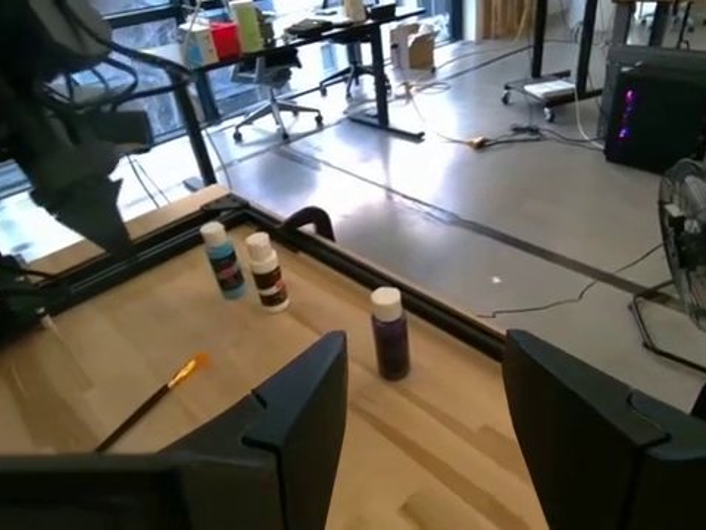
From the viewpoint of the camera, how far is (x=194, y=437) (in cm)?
6.2

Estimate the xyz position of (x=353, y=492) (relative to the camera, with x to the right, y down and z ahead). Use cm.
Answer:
(0.1, 18.8, 39.3)

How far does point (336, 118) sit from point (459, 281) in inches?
88.25

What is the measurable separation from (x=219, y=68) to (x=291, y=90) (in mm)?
1803

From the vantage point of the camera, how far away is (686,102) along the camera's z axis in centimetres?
225.3

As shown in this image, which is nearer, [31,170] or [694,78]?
[31,170]

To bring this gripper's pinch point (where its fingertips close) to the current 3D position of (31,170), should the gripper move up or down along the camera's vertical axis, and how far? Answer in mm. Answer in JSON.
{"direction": "up", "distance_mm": 96}

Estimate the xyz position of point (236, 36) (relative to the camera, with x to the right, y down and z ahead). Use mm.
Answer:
(-556, -1096, 2309)

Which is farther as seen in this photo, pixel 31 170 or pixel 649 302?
pixel 649 302

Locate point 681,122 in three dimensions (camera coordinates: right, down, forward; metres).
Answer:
(1.691, -0.731, 2.308)

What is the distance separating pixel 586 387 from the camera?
72 mm

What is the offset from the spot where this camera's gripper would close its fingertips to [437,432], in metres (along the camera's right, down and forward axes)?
(0.059, 0.133, 0.319)

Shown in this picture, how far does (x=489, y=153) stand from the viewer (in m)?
2.958

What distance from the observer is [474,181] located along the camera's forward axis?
2665mm

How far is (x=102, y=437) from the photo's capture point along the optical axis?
18.84 inches

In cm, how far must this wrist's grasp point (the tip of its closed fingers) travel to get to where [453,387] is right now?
37.9

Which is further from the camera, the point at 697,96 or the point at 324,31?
the point at 324,31

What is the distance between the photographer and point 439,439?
42.1 cm

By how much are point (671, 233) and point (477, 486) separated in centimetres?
141.1

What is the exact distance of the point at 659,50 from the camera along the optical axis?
2.379m

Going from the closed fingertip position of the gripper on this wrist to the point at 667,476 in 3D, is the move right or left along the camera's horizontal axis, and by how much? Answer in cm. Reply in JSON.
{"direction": "right", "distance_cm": 1.7}

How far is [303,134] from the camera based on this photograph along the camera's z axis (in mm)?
3606

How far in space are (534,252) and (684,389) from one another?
826mm

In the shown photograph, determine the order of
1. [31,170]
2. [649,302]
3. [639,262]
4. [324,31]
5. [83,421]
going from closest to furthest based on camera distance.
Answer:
[31,170]
[83,421]
[649,302]
[639,262]
[324,31]

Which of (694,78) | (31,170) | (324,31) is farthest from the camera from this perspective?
(324,31)

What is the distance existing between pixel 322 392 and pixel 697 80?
285.6 cm

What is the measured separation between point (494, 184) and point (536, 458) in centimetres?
267.5
